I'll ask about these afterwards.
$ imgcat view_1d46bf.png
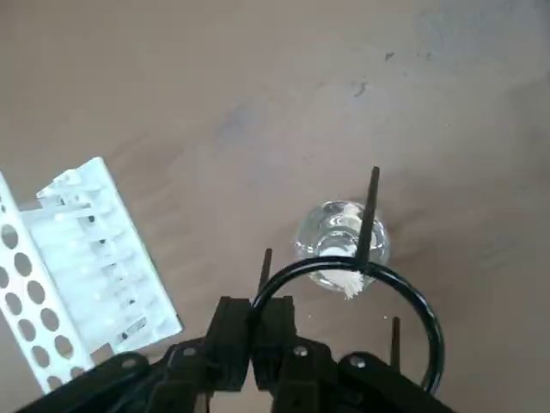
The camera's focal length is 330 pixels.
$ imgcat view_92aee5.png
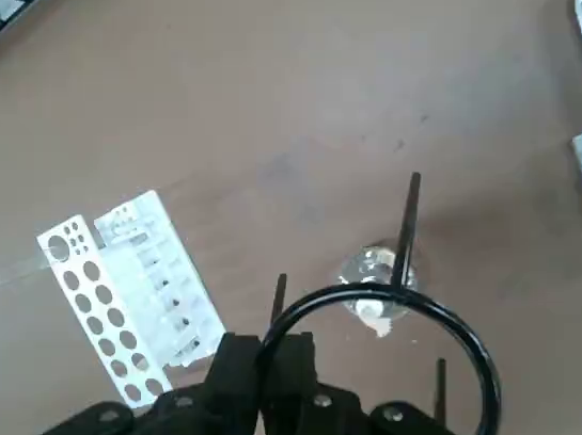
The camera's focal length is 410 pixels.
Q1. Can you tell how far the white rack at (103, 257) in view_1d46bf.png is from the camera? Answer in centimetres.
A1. 38.4

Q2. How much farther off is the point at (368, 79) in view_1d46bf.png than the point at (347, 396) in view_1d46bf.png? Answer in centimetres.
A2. 20.0

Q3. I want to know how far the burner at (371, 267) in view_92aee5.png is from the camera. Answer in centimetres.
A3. 44.0

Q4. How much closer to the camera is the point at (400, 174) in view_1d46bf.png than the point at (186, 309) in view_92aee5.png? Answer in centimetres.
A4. 22.5

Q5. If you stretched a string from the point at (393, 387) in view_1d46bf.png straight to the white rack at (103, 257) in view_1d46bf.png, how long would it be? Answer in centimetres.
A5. 37.8

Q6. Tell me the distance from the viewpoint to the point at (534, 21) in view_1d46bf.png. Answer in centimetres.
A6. 25.5

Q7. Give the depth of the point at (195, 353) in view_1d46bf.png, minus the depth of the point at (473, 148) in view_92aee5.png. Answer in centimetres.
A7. -28.5

